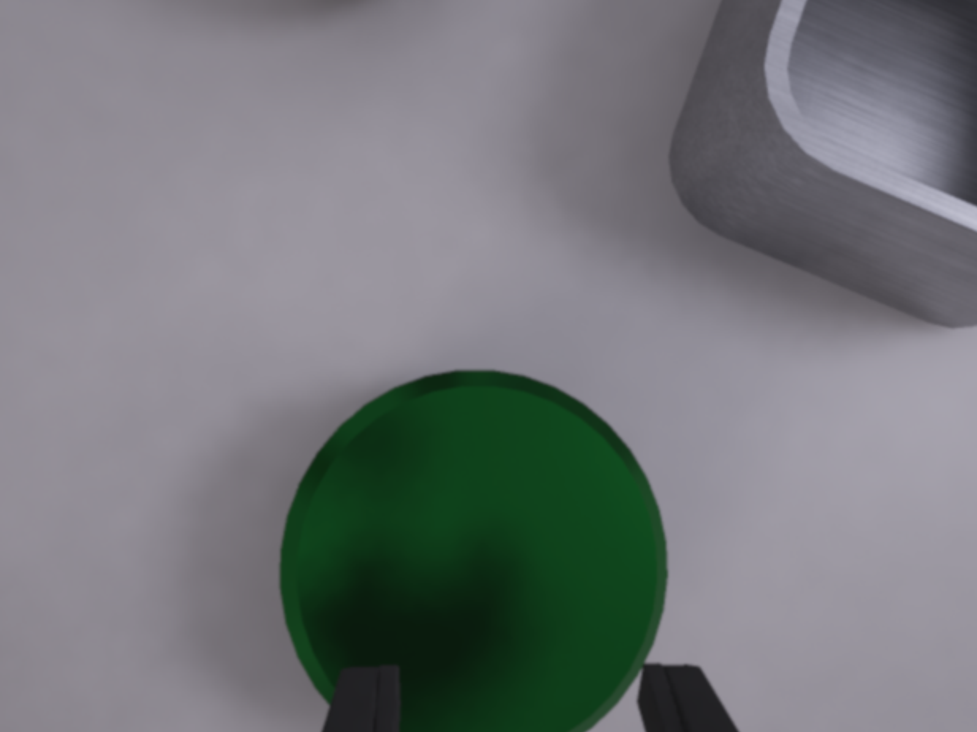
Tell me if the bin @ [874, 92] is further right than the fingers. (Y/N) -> Y
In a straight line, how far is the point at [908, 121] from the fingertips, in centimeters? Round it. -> 20 cm
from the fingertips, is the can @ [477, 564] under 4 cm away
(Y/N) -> N
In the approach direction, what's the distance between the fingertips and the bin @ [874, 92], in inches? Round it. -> 6 in
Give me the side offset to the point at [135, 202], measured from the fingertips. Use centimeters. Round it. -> 9 cm to the left
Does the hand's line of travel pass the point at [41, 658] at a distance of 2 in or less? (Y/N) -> N
